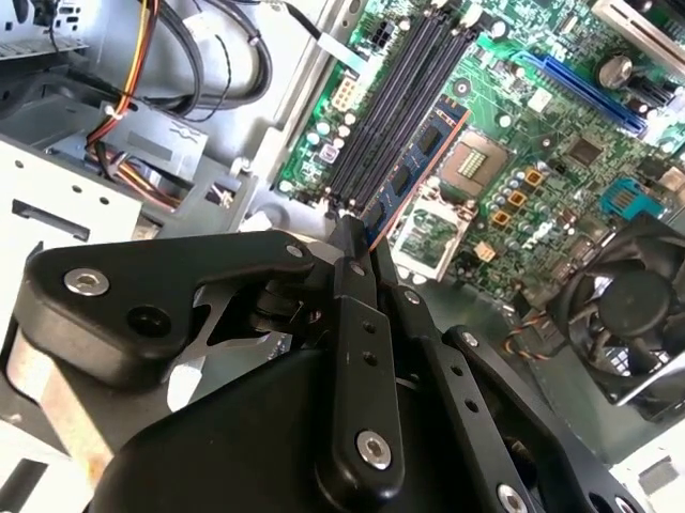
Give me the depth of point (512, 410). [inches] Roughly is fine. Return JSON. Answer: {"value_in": 4}
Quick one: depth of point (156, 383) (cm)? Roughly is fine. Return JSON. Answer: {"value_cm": 7}
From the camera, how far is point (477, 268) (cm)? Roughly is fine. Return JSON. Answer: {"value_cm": 35}
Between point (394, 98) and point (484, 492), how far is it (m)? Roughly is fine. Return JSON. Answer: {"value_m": 0.26}
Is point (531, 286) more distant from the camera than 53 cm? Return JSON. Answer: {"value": false}
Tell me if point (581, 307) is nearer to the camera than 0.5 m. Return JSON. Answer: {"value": true}
